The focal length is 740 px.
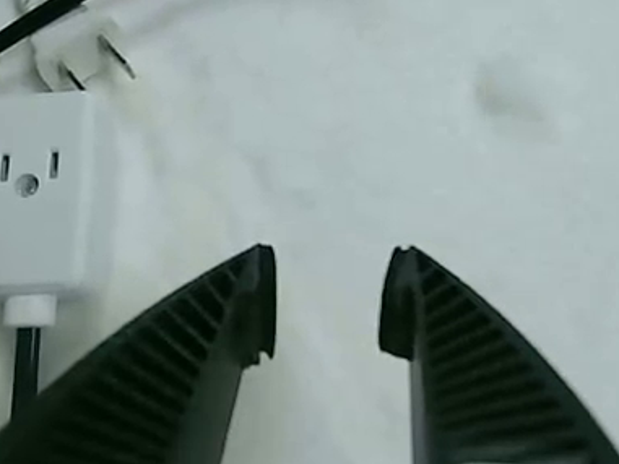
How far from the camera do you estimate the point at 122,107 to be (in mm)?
195

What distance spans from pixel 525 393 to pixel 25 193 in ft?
0.397

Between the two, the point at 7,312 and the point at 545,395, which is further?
the point at 7,312

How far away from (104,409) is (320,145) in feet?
0.355

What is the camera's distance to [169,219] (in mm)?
186

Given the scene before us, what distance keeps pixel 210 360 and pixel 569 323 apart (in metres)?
0.100

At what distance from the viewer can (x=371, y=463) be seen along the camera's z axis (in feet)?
0.554

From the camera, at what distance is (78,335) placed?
18.0 centimetres

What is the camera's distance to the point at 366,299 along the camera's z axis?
0.585 feet

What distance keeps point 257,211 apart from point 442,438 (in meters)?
0.103

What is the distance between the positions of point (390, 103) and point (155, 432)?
12.2cm

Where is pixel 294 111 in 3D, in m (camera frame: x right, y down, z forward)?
(-0.004, -0.032, 0.192)

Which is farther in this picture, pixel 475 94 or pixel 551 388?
pixel 475 94

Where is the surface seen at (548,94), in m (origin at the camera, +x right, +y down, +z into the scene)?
(0.062, -0.036, 0.190)

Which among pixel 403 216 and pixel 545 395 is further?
pixel 403 216

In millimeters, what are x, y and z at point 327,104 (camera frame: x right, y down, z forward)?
(5, -34, 192)

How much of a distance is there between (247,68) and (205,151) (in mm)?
26

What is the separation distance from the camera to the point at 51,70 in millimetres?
186

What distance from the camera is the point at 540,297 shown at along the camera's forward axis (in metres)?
0.176

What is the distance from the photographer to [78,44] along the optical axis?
19.1cm

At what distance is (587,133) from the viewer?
0.612 feet
